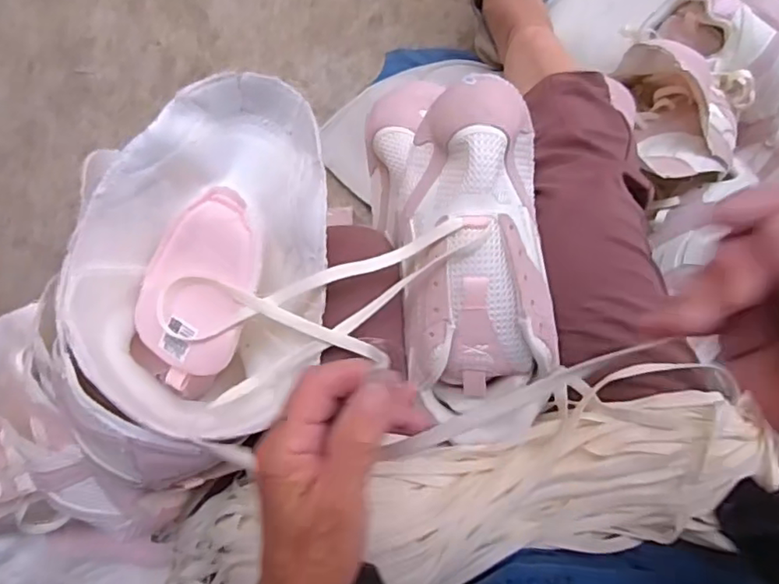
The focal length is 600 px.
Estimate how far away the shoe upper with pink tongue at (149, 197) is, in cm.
40.0
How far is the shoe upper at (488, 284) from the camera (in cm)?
40.9
